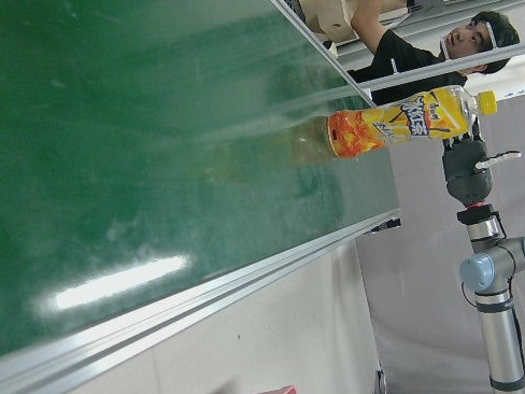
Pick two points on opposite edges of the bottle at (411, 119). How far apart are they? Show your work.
Real size ≈ 5.8 cm
Opposite edges: (407, 98), (416, 138)
Apparent size = √((416 - 407)² + (138 - 98)²) = 41 px
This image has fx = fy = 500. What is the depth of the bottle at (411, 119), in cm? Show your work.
Depth = focal length × real size / apparent size = 500 × 5.8 / 41 = 70.7 cm
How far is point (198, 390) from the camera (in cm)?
62.0
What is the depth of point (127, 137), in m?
0.23
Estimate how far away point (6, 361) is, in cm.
15.6
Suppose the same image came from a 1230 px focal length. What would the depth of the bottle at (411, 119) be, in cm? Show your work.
Depth = focal length × real size / apparent size = 1230 × 5.8 / 41 = 174.0 cm
